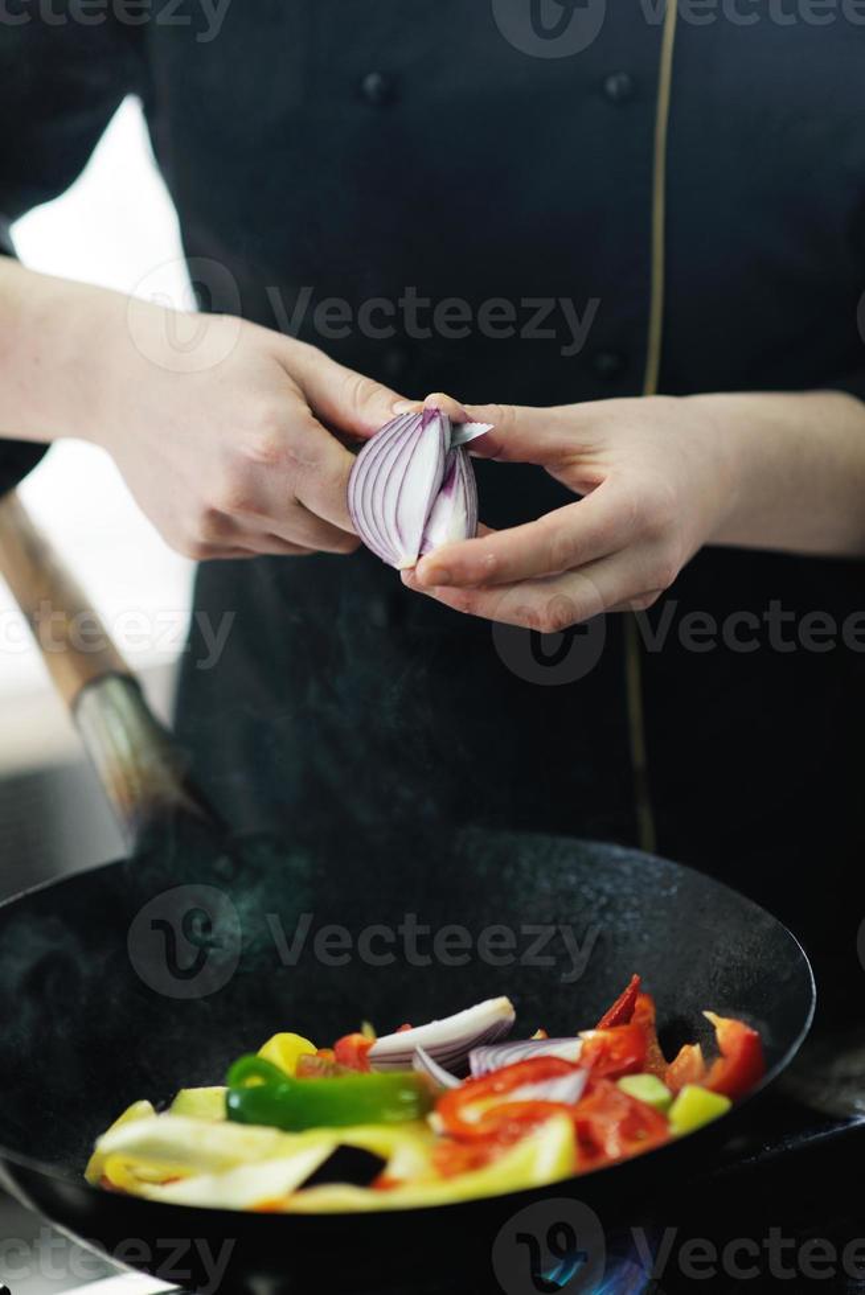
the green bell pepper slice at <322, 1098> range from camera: 851 mm
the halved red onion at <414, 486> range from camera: 892 mm
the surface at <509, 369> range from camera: 1203 mm
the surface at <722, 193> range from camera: 1187 mm
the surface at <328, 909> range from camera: 1077 mm
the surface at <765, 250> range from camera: 1198 mm
